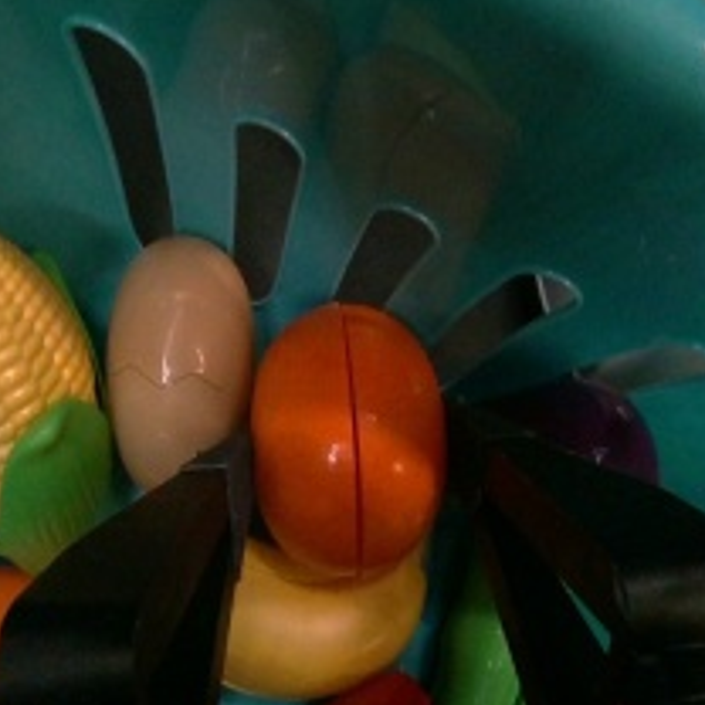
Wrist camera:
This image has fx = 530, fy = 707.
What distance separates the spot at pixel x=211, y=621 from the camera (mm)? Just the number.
110
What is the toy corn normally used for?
It is normally used for pretend cooking and play.
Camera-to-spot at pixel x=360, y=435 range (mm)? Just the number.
125
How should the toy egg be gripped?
Gently, around its smooth sides
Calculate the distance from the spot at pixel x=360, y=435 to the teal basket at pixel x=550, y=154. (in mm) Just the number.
63
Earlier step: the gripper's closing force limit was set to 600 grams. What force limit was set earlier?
600 grams
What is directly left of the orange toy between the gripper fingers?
A beige toy egg with a zigzag seam
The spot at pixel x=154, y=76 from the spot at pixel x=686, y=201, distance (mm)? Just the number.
92
